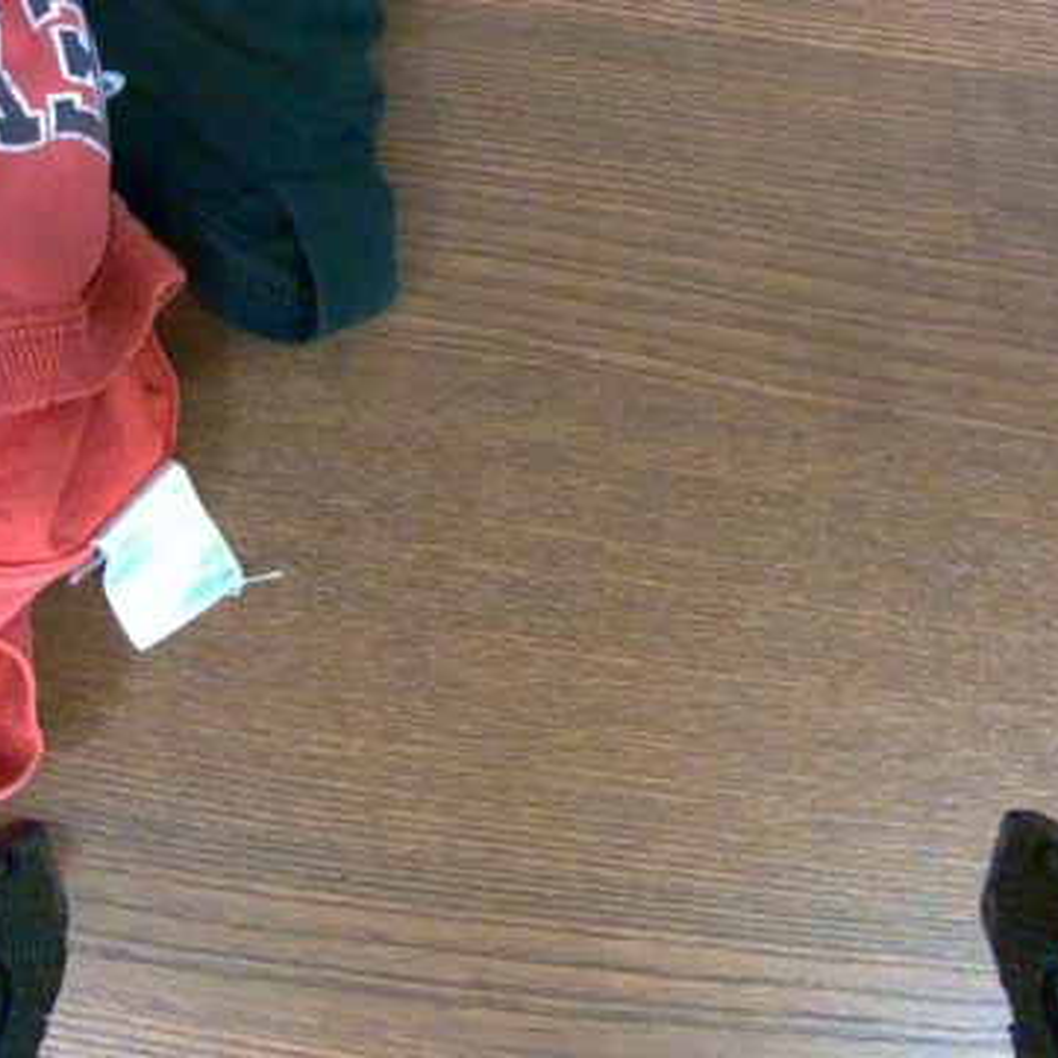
is the small white label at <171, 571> less than 0.58 in across Answer: No
Which vertical direction in the image is the small white label from the black garment at <251, 101>? Answer up or down. Answer: Down
